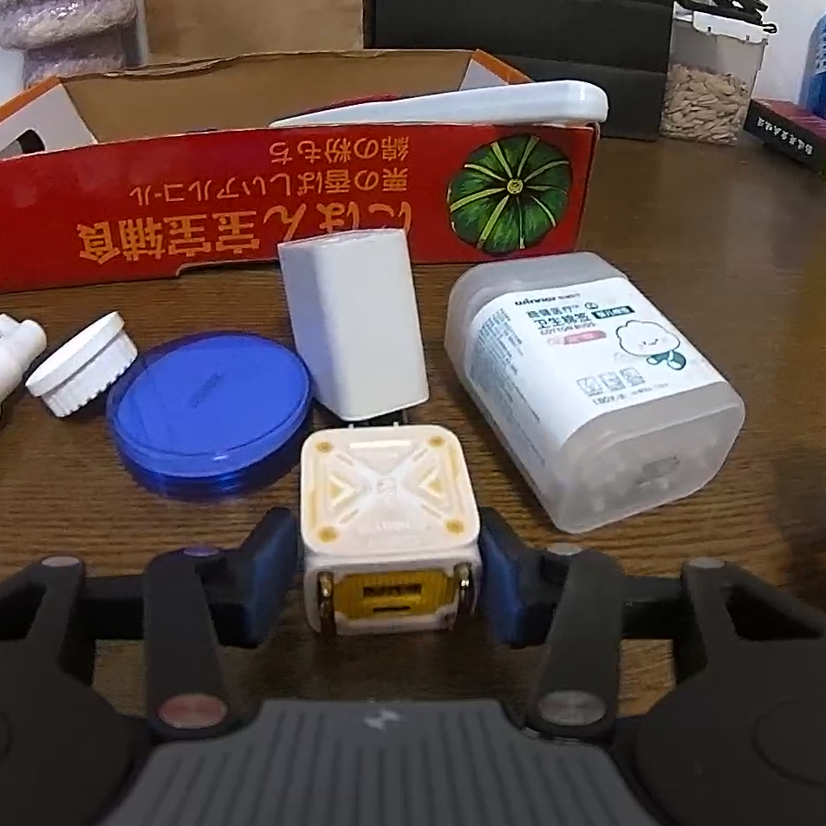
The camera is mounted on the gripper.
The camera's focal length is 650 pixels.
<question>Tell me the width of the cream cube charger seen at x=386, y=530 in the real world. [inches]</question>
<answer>Best guess: 1.5 inches.</answer>
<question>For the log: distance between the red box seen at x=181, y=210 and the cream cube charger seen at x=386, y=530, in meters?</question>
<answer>roughly 0.193 meters</answer>
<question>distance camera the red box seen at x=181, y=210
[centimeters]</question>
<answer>Maybe 27.0 centimeters.</answer>
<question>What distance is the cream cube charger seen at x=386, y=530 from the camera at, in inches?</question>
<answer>About 5.2 inches from the camera.</answer>
